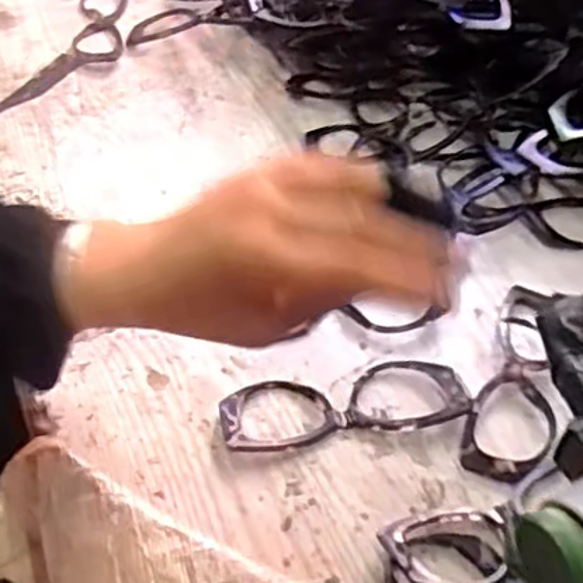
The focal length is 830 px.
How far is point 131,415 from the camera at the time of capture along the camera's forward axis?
512 mm

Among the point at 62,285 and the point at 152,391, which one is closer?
the point at 62,285

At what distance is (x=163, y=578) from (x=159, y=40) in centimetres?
51.5

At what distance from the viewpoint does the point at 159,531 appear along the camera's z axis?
0.439 metres

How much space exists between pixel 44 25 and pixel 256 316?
51.8cm

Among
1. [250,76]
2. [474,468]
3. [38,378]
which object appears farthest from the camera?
[250,76]

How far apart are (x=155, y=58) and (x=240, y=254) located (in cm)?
44.8

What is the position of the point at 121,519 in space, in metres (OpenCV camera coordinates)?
(-0.091, 0.119, 0.439)

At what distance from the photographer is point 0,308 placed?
1.234 feet

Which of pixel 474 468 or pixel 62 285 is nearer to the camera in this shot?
pixel 62 285

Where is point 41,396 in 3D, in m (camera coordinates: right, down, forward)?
(-0.153, 0.064, 0.498)

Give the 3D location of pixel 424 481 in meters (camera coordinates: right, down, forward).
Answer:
(0.073, 0.108, 0.513)

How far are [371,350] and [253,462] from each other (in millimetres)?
122

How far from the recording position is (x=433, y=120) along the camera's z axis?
2.382 feet

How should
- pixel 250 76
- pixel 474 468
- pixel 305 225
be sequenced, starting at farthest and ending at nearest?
1. pixel 250 76
2. pixel 474 468
3. pixel 305 225

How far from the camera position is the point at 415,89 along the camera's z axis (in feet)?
2.470

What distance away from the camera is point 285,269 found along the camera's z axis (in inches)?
14.67

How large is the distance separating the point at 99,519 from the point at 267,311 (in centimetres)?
15.4

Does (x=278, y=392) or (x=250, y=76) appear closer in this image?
(x=278, y=392)

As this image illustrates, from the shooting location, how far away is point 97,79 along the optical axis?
72.9cm

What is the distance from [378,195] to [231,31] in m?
0.478

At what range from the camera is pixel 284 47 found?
0.755m

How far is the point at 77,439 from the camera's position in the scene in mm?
491
